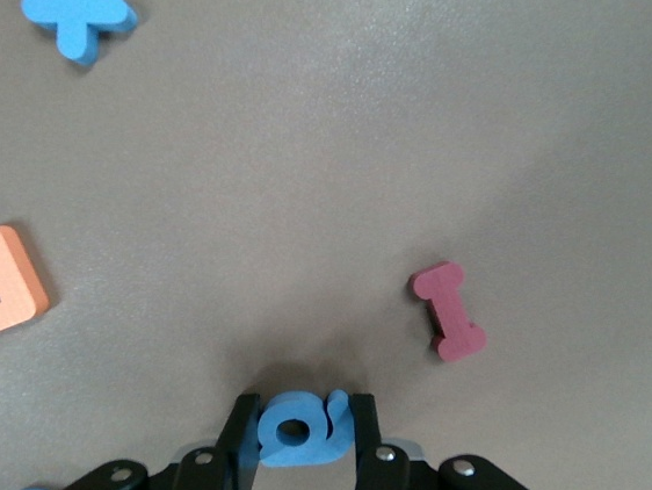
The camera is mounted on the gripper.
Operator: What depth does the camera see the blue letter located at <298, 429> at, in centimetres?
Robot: 15.6
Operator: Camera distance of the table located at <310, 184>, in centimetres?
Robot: 15.0
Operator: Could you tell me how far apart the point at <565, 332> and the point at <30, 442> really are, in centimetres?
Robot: 19.2
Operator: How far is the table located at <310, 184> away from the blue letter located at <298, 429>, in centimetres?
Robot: 8.5
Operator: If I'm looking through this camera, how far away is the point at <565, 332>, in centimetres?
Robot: 15.8
